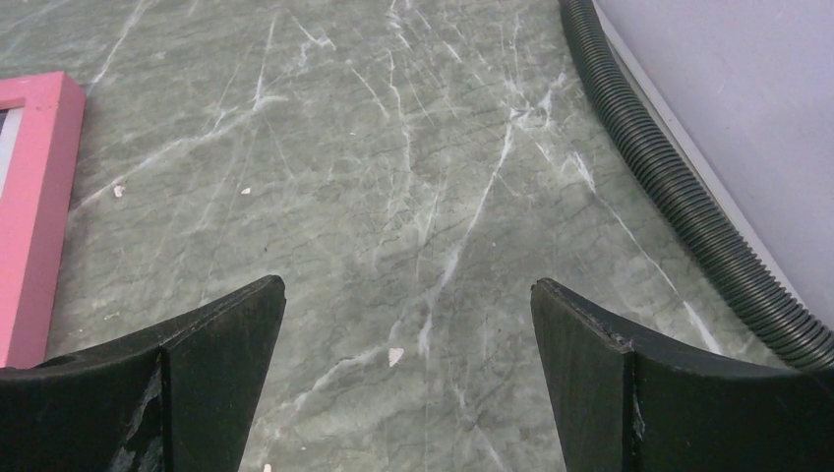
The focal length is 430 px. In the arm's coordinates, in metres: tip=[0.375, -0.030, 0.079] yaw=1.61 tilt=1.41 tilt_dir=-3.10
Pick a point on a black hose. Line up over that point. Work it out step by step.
Black hose: pixel (774, 315)
Going straight down, the gripper lands at: (415, 347)
Error right in the image ≈ 0.177 m
Error up in the image ≈ 0.011 m
Image right, in the arm's axes = (cos(yaw), sin(yaw)) = (cos(1.61), sin(1.61)) = (-0.039, 0.999)
Image up, in the arm's axes = (-sin(yaw), cos(yaw)) = (-0.999, -0.039)
Move = error right × image right + error up × image up = 0.177 × (-0.039, 0.999) + 0.011 × (-0.999, -0.039) = (-0.018, 0.176) m
Goal = tip + move = (0.375, -0.030) + (-0.018, 0.176) = (0.357, 0.146) m
Length of the move = √((-0.018)² + 0.176²) = 0.177 m
Already lined up (within 0.02 m)? 0.177 ≥ 0.02, so no
